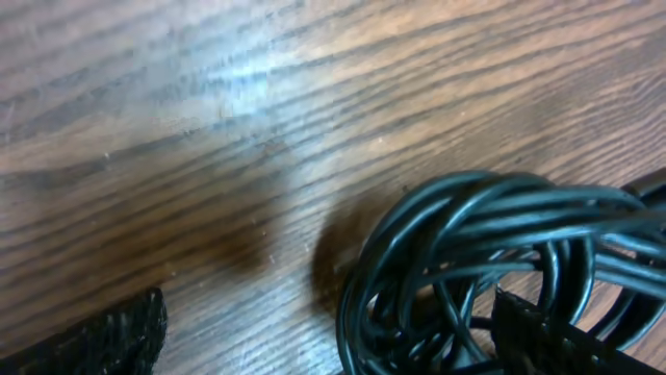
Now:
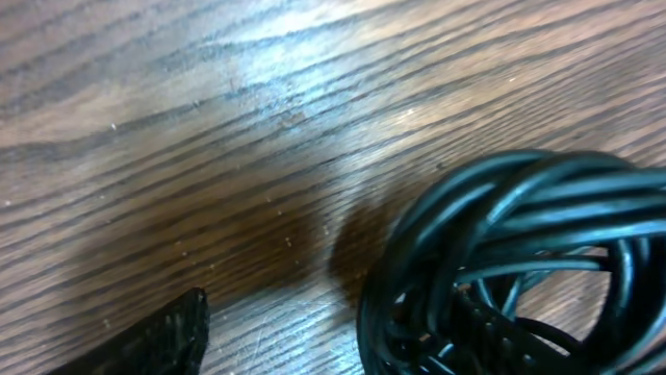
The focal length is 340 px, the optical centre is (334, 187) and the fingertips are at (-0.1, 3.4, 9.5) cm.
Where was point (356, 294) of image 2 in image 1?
[334, 303]
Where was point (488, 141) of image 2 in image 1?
[446, 165]
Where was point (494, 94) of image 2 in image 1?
[449, 125]
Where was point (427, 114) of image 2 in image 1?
[394, 142]
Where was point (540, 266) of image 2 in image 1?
[489, 267]
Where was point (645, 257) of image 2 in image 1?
[567, 257]
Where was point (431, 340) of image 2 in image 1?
[403, 336]
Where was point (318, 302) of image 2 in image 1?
[299, 314]
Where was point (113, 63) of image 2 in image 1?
[108, 95]
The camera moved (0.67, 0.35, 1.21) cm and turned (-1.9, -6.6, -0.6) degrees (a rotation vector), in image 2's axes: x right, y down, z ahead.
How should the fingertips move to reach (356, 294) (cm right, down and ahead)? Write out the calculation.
Same point in image 1: (334, 303)
Lens distortion: small
With the camera's turn undone = (334, 303) rotated by (1.9, 6.6, 0.6) degrees = (372, 291)
Disparity in x = 372 - 356 = 16 px
Pixels from centre = 372 - 334 = 38 px
Depth = (focal length * move right - pixels from centre * move ahead) / disparity = (340 * 0.67 - 38 * 1.21) / 16 = (227.8 - 45.98) / 16 = 181.82 / 16 = 11.4 cm
Right of the camera = (x - centre x) * depth / focal length = (356 - 334) * 11.4 / 340 = 0.7 cm
Down from the camera = (y - centre y) * depth / focal length = (294 - 187) * 11.4 / 340 = 3.6 cm
From the fingertips = (right, down, depth) - fingertips = (0.7, 3.6, 11.4) - (-0.1, 3.4, 9.5) = (0.8, 0.2, 1.9) cm
Would closing now pinch that exact spot? no
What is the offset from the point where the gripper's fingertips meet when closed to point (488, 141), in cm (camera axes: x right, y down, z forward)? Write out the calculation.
Same point in image 1: (446, 165)
Lens distortion: small
With the camera's turn undone = (446, 165) rotated by (1.9, 6.6, 0.6) degrees = (492, 154)
Disparity in y = 154 - 141 = 13 px
Pixels from centre = 154 - 187 = -33 px
Depth = (focal length * move down - pixels from centre * move ahead) / disparity = (340 * 0.35 - (-33) * 1.21) / 13 = (119 - (-39.93)) / 13 = 158.93 / 13 = 12.2 cm
Right of the camera = (x - centre x) * depth / focal length = (488 - 334) * 12.2 / 340 = 5.5 cm
Down from the camera = (y - centre y) * depth / focal length = (141 - 187) * 12.2 / 340 = -1.7 cm
From the fingertips = (right, down, depth) - fingertips = (5.5, -1.7, 12.2) - (-0.1, 3.4, 9.5) = (5.6, -5.1, 2.7) cm
Would closing now pinch that exact spot? no
